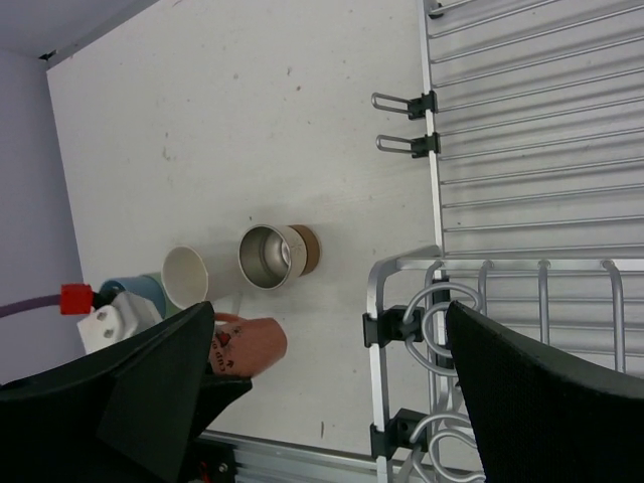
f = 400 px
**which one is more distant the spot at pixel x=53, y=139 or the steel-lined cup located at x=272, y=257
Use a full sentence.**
Seen from the camera, of the spot at pixel x=53, y=139 and the steel-lined cup located at x=272, y=257 the further one is the spot at pixel x=53, y=139.

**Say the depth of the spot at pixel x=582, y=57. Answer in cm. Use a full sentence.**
The spot at pixel x=582, y=57 is at a depth of 36.6 centimeters.

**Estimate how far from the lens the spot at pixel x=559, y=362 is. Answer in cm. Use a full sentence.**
The spot at pixel x=559, y=362 lies at roughly 8.6 centimeters from the camera.

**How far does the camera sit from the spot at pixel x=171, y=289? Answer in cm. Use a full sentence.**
The distance between the lens and the spot at pixel x=171, y=289 is 50.5 centimeters.

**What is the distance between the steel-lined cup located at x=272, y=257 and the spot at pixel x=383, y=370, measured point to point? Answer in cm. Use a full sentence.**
distance from the steel-lined cup located at x=272, y=257 to the spot at pixel x=383, y=370 is roughly 31.6 centimeters

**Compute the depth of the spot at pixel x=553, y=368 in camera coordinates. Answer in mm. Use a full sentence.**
Seen from the camera, the spot at pixel x=553, y=368 lies at a depth of 82 millimeters.

